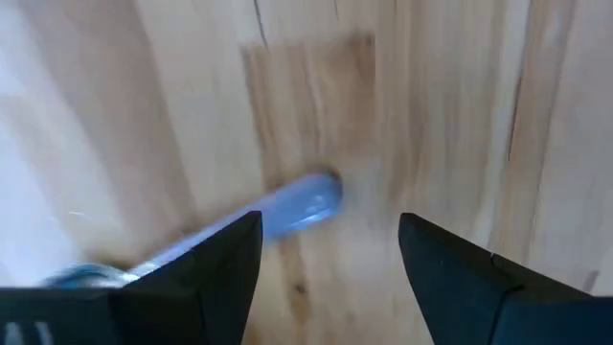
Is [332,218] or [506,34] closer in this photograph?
[506,34]

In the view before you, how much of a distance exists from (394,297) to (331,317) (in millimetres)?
33

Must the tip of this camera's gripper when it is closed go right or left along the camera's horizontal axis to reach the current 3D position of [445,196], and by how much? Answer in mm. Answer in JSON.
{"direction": "right", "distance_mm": 45}

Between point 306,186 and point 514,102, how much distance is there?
80mm

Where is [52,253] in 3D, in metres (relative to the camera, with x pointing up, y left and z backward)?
(-0.039, 0.129, -0.154)

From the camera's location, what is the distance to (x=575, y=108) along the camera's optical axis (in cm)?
10.6

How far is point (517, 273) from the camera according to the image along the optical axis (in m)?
0.065

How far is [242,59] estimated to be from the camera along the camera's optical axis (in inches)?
4.24

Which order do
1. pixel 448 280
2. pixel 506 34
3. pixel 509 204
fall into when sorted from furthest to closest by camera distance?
1. pixel 509 204
2. pixel 506 34
3. pixel 448 280

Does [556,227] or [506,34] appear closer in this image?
[506,34]

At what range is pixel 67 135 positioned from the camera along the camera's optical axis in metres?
0.125

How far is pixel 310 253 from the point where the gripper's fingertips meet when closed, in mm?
37

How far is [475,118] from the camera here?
0.110 meters

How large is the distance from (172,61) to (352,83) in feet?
0.211

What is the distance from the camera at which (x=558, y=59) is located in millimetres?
100

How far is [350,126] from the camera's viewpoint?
11.5 cm

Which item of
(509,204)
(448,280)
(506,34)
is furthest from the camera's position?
(509,204)

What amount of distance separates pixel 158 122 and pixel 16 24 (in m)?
0.056

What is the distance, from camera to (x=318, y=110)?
0.371ft

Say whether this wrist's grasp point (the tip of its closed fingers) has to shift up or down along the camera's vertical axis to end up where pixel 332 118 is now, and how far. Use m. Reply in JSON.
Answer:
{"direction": "up", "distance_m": 0.040}

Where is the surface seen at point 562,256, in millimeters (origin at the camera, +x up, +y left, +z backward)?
(-34, -109, -132)

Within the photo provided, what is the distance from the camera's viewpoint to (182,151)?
124 millimetres

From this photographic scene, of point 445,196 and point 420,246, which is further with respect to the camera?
point 445,196

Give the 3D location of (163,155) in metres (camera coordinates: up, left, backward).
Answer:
(0.008, 0.059, -0.126)

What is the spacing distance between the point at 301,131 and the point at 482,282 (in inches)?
3.00

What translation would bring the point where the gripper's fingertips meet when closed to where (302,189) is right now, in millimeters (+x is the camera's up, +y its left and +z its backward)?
(14, 13, -13)

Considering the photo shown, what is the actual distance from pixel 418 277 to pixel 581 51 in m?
0.089
